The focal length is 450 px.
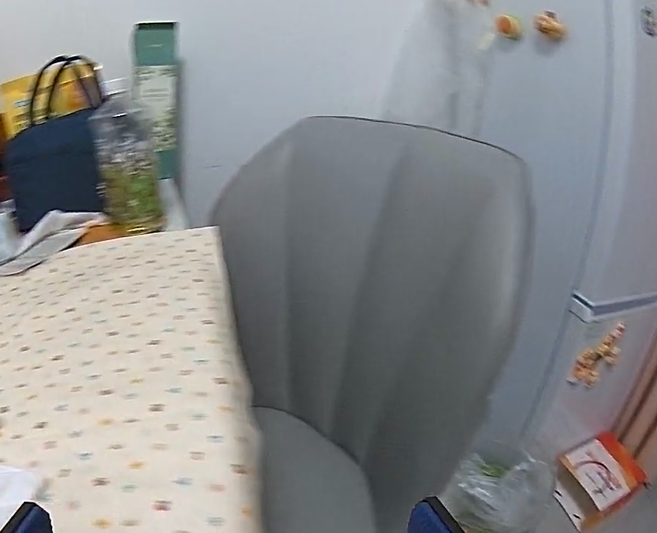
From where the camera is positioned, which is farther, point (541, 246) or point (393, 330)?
point (541, 246)

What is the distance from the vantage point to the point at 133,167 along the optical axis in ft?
1.884

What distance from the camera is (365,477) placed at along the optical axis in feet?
1.945

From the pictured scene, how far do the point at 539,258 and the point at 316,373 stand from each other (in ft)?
2.004

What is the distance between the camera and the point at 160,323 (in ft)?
1.295

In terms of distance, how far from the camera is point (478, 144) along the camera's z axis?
51.9 cm

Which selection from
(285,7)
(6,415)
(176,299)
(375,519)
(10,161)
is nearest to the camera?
(6,415)

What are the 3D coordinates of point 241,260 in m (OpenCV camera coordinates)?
(-0.128, -0.009, 0.664)

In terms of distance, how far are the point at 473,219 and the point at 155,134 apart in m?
0.700

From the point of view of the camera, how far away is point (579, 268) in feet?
2.789

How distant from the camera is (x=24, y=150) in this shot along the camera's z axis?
58.6 cm

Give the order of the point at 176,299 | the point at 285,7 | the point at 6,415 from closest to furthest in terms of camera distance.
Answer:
the point at 6,415, the point at 176,299, the point at 285,7

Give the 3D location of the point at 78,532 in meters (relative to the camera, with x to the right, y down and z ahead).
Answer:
(-0.137, 0.145, 0.190)

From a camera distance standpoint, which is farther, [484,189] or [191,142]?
[191,142]

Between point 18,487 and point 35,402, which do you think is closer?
point 18,487

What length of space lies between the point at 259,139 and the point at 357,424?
2.347ft

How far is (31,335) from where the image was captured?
0.367 m

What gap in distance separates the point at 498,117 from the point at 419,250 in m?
0.649

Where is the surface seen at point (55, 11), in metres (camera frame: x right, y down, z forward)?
(-0.539, -0.618, 0.759)

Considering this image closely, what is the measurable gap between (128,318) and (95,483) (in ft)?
0.661

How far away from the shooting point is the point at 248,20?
92.8 centimetres

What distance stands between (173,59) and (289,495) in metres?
0.850

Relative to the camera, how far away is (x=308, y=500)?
55.0 cm
